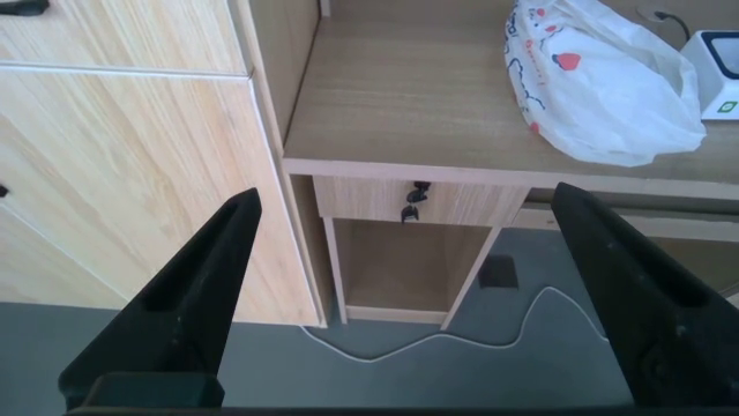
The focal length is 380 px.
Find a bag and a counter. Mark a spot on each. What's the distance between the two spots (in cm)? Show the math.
Bag: pixel (601, 75), depth ~ 40.8 cm
Counter: pixel (404, 116), depth ~ 50.7 cm
Offset across the image ~ 20.5 cm
Depth offset = 50.7 - 40.8 = 9.9 cm
Straight-line distance = sqrt(offset across the image**2 + depth offset**2) = sqrt(20.5**2 + 9.9**2) = 22.8 cm
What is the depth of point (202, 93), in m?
0.396
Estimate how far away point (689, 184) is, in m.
0.460
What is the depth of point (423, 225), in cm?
109.0
